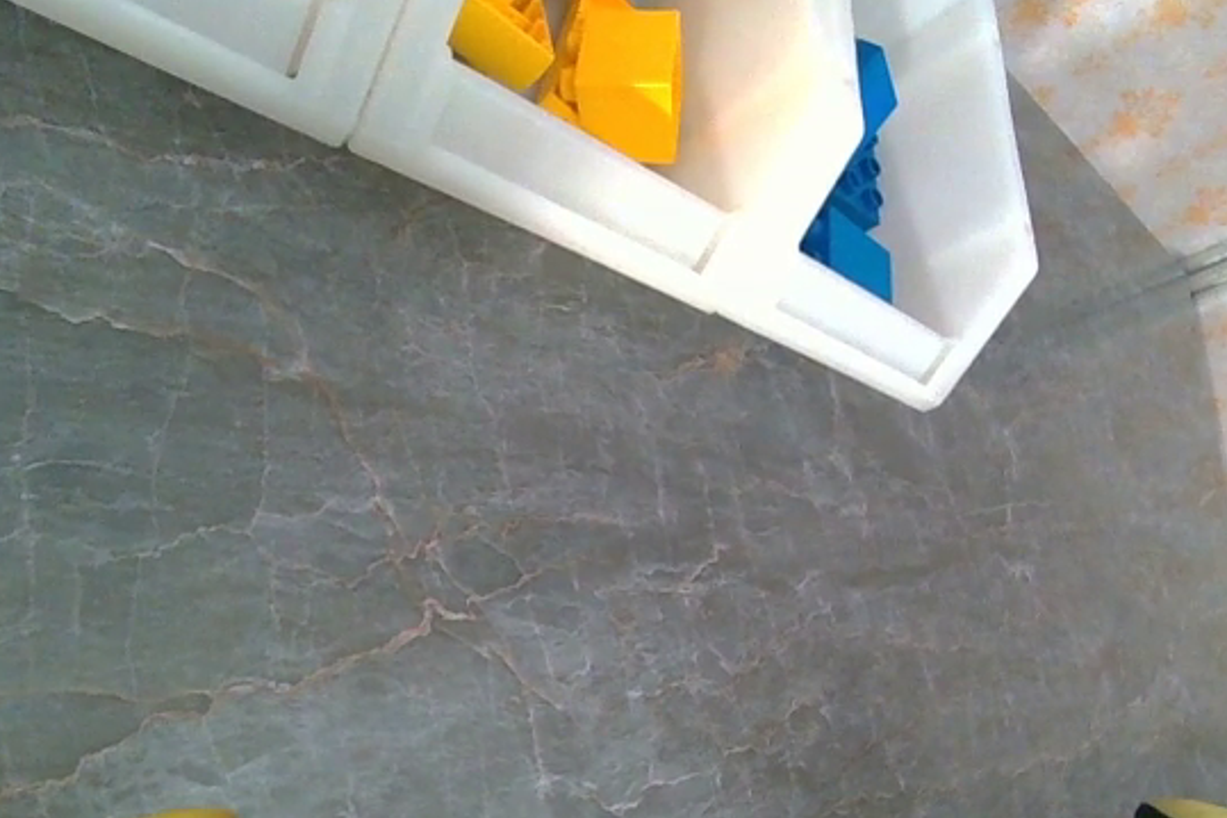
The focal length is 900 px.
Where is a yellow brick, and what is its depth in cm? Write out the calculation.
Pixel: (631, 67)
Opposite edges: (574, 86), (681, 86)
Size in the image = 681 - 574 = 107 px
True size ≈ 3.2 cm
Depth = focal length * true size / size in the image = 900 * 3.2 / 107 = 26.9 cm
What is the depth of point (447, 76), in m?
0.20
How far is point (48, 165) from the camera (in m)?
0.19
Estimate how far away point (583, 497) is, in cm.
26.3
